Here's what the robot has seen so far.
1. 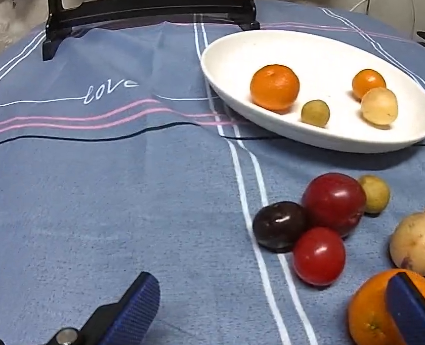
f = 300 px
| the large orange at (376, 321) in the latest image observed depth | 10.4 cm |
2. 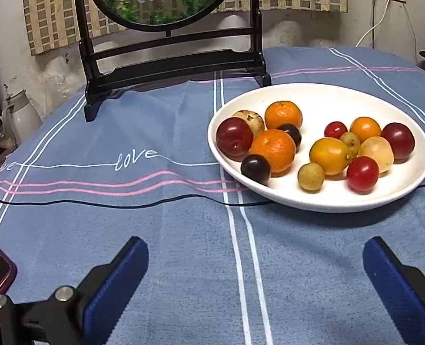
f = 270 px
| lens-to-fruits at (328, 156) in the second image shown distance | 22.8 cm |
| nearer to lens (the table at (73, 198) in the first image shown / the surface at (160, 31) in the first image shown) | The table at (73, 198) in the first image shown |
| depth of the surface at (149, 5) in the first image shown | 46.0 cm |
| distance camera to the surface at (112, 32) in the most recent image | 93.7 cm |
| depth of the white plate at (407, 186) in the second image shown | 19.1 cm |
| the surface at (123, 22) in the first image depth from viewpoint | 49.4 cm |
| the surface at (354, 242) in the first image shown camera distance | 17.2 cm |
